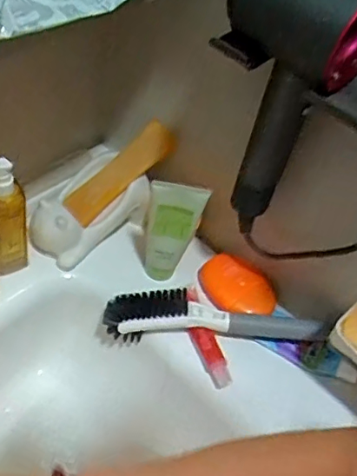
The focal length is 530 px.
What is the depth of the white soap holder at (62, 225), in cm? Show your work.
Opposite edges: (43, 253), (145, 175)
Real size ≈ 15.9 cm
Size in pixels = sqrt((145 - 43)^2 + (253 - 175)^2) = 128 px
Depth = focal length * real size / size in pixels = 530 * 15.9 / 128 = 65.8 cm
